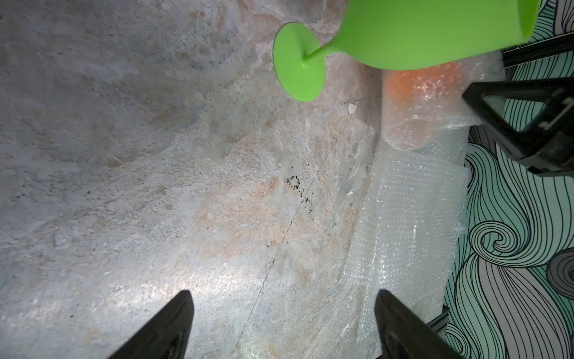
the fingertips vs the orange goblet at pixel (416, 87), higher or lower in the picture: lower
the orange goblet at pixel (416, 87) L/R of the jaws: right
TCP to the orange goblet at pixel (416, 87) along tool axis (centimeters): 19.8
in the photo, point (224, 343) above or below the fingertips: below
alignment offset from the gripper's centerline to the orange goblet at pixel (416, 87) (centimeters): right by 15.8; up by 7.5
